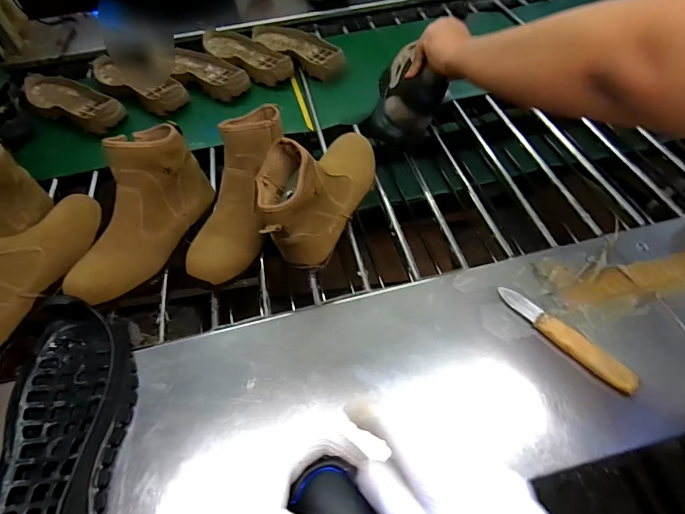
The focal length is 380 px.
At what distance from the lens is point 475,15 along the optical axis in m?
1.01

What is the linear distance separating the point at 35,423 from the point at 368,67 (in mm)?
932

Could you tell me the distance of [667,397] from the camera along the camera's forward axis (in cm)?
40.3

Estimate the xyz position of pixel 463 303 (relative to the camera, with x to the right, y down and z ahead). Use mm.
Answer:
(151, 58, 479)

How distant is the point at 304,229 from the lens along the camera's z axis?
0.49 metres

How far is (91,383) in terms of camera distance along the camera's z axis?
1.414 feet

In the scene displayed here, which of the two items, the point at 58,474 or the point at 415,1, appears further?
the point at 415,1

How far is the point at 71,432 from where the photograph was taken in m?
0.39

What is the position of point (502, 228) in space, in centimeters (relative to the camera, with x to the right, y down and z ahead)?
(44.5, -8.0, 106.5)

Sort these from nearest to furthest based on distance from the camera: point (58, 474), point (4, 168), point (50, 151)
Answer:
1. point (58, 474)
2. point (4, 168)
3. point (50, 151)

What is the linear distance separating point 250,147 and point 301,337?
25.8cm

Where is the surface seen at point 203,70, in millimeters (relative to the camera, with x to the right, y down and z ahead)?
(-316, -425, 875)

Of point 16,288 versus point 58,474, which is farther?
point 16,288

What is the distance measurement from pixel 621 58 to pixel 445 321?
303 mm

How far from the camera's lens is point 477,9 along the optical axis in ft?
3.31

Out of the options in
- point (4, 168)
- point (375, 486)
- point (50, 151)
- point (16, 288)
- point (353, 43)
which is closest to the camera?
point (375, 486)

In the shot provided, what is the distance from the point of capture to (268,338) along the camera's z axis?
46.5 centimetres

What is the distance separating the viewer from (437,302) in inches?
18.90

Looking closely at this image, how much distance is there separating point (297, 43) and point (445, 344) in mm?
798

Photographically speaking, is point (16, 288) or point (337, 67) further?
point (337, 67)

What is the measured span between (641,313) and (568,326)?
0.300 ft

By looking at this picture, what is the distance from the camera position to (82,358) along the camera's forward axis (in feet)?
1.49

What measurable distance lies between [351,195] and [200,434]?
14.14 inches
